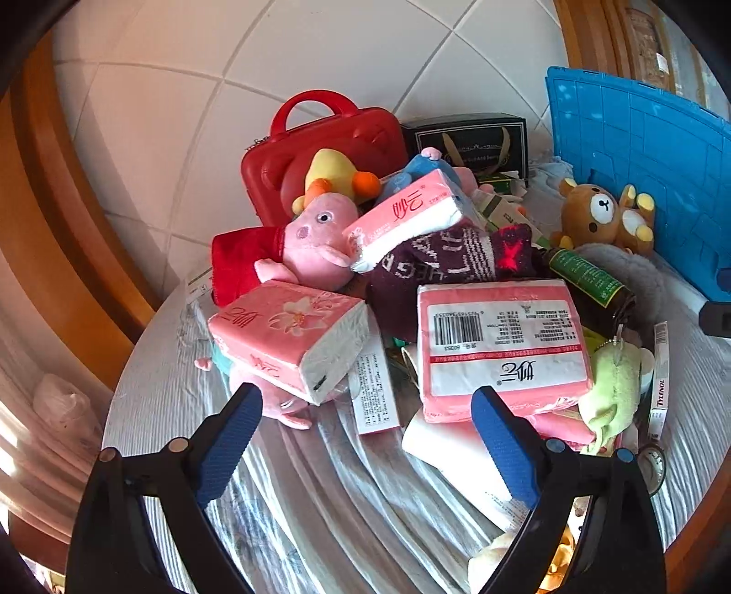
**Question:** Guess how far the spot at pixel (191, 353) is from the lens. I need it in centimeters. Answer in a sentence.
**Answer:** It's 42.3 cm away.

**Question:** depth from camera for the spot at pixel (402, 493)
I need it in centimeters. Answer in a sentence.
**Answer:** That's 20.1 cm.

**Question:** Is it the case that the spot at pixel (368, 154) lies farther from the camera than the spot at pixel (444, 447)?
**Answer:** Yes

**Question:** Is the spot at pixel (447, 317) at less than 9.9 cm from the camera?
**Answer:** No

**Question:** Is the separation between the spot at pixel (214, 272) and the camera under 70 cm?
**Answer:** Yes

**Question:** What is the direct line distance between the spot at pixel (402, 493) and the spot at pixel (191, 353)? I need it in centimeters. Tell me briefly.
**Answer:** Close to 41.1 cm.

